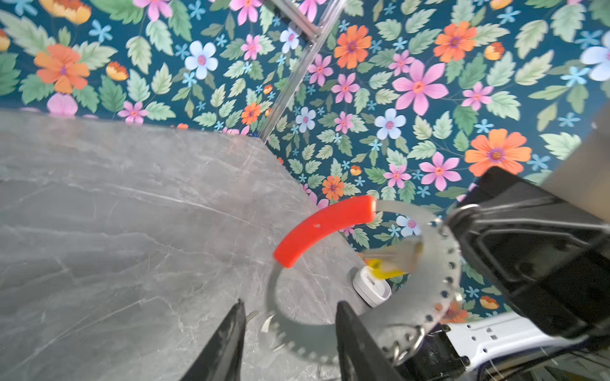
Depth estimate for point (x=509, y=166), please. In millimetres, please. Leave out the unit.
529
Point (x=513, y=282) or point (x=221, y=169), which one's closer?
point (x=513, y=282)
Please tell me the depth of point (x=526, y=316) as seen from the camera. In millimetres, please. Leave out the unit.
140
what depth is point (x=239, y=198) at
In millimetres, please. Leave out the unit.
547
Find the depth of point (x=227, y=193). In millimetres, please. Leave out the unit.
538
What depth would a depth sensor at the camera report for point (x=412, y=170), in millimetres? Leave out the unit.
650
